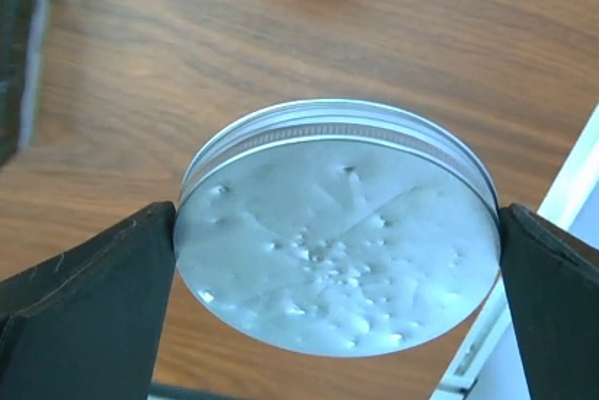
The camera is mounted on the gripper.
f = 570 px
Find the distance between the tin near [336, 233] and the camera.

13.6 centimeters from the camera.

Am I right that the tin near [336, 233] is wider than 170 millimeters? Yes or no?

no

